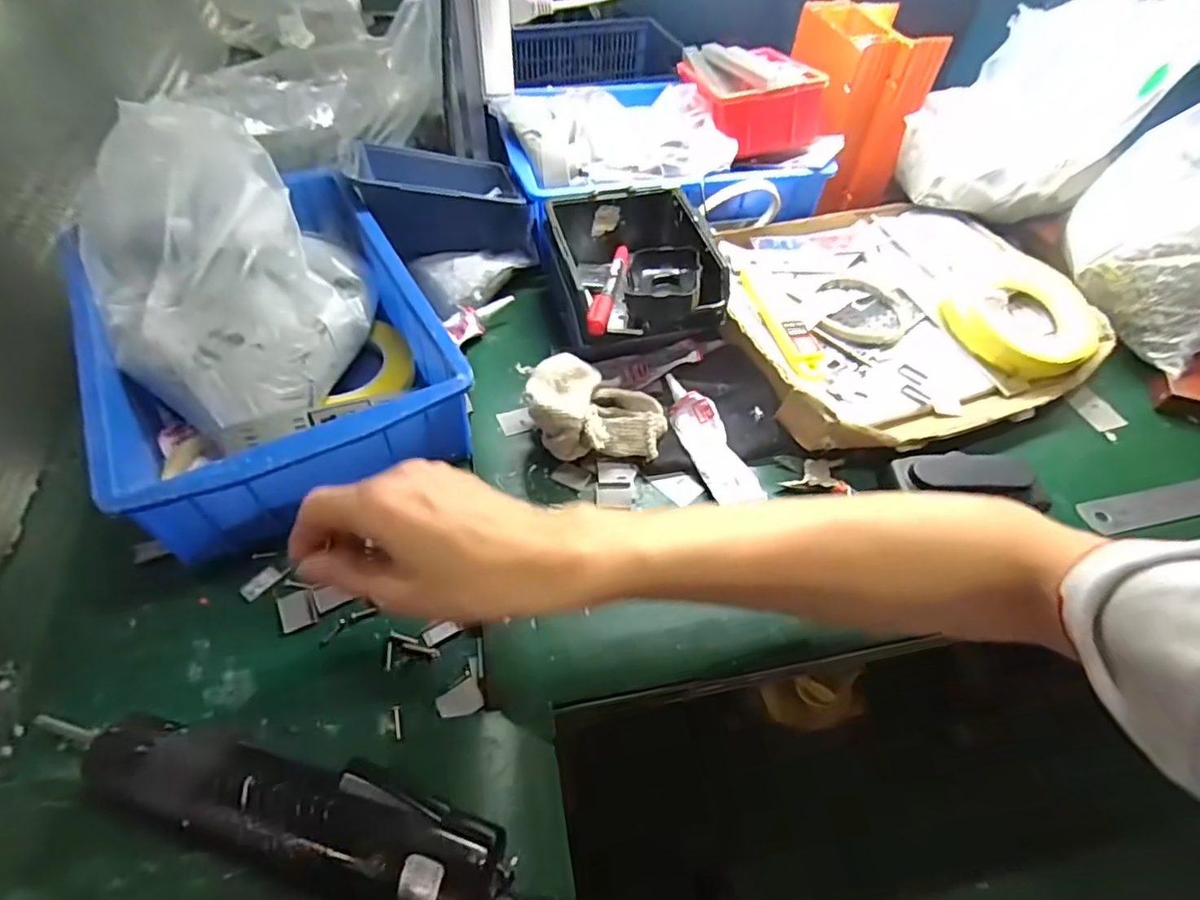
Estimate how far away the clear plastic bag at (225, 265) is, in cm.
40.1
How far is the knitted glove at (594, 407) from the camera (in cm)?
41.7
